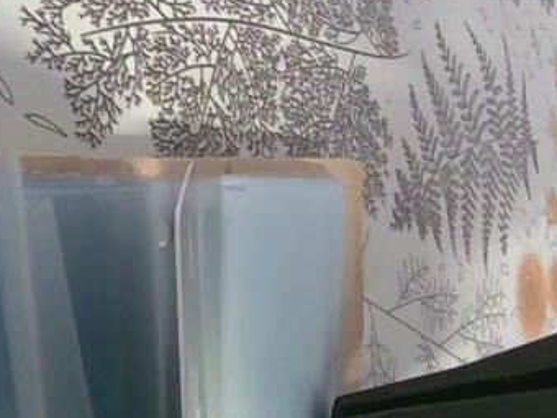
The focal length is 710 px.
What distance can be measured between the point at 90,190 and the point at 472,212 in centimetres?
19.9

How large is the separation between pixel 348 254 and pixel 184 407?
0.080 meters

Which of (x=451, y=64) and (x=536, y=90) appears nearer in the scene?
(x=451, y=64)

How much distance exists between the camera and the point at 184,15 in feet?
0.548

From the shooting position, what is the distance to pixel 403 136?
254mm

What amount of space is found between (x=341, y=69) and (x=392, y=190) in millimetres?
46

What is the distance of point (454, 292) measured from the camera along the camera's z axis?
0.279 metres

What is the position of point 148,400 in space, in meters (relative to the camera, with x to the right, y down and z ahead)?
(-0.026, 0.038, 0.139)

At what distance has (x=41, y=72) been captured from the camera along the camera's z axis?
13.2 centimetres

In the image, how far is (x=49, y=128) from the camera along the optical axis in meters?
0.133

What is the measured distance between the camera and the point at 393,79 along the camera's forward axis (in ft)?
0.825

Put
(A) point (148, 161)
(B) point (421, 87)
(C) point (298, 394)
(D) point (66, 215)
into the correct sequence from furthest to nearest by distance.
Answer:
1. (B) point (421, 87)
2. (C) point (298, 394)
3. (A) point (148, 161)
4. (D) point (66, 215)

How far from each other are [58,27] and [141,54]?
0.074ft

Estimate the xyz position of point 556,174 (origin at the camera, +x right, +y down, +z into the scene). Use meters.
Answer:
(0.141, -0.017, 0.390)

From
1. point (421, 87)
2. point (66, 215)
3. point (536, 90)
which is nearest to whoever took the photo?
point (66, 215)

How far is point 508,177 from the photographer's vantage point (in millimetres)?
334

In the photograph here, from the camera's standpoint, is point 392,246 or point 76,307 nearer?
point 76,307

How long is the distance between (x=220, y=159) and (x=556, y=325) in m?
0.262

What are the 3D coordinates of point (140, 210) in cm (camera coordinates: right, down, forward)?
(-2.8, 0.0, 14.1)

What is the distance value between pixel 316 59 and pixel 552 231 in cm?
21.7

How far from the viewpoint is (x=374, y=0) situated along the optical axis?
244 millimetres

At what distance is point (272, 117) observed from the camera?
192 mm
